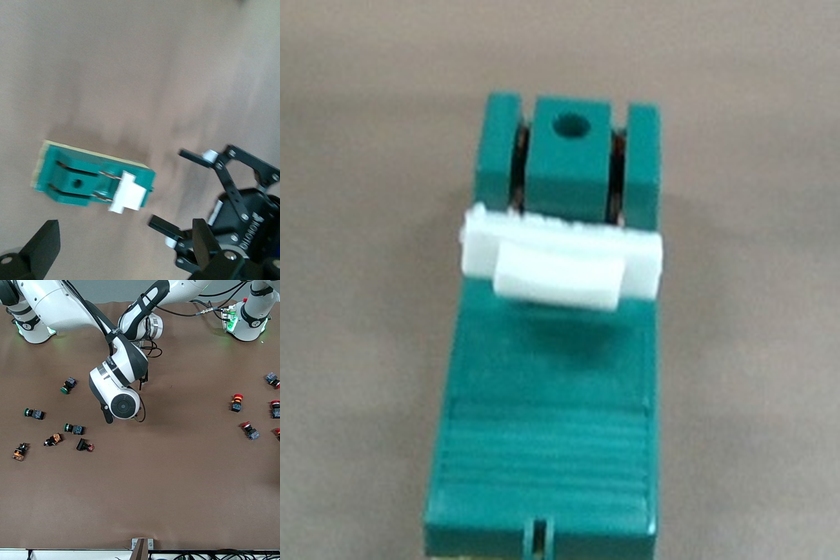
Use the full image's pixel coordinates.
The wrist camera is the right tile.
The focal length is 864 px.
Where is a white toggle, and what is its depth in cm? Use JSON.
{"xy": [563, 256], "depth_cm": 17.3}
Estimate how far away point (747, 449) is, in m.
0.203
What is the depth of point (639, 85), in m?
0.284
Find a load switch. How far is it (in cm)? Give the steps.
Location: (550, 409)
Opposite edges: (454, 335), (658, 353)
Size in the image = sqrt((658 - 454)**2 + (353 - 335)**2) = 205 px
Physical size ~ 4.3 cm
Depth = focal length * physical size / size in the image = 864 * 4.3 / 205 = 18.1 cm
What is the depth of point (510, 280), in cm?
17.2
